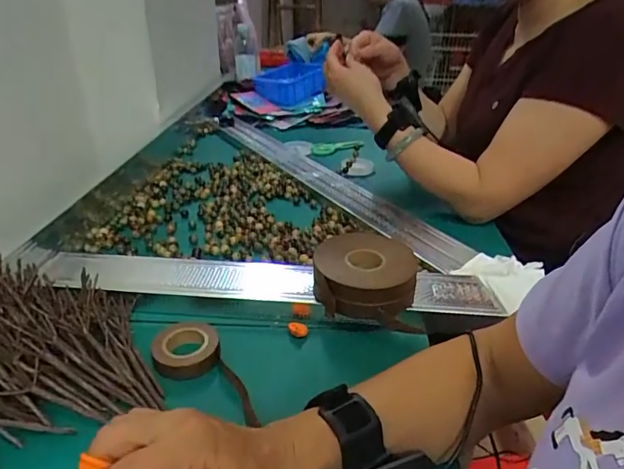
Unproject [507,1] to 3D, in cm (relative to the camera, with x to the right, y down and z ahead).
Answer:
(34.6, -41.3, 84.0)

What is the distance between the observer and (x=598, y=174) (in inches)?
28.22

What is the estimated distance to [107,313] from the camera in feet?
1.580

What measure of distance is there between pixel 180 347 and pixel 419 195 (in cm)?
45.6

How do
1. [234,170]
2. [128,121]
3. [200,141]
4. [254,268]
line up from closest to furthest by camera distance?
1. [254,268]
2. [234,170]
3. [200,141]
4. [128,121]

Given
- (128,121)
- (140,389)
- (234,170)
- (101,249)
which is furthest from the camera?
(128,121)

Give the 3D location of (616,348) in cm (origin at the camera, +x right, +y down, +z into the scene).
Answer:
(17.1, 6.4, 26.6)

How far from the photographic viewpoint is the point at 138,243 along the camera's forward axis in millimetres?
653

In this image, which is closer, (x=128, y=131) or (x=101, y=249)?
(x=101, y=249)

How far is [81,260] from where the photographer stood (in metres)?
0.578

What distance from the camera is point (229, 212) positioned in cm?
73.2

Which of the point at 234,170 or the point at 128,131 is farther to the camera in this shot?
the point at 128,131

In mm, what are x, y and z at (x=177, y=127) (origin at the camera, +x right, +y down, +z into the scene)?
(-299, -238, 1054)

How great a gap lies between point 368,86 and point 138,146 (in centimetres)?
83.0

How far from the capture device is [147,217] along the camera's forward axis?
71.2 cm

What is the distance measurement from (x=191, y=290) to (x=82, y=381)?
145 mm

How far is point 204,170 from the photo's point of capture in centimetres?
88.6

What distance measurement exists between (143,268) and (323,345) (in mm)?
230

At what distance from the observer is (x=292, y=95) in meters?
1.199

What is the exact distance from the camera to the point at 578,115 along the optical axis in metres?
0.630

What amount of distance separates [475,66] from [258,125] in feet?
1.642

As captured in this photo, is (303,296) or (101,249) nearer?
(303,296)

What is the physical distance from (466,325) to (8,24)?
0.985m
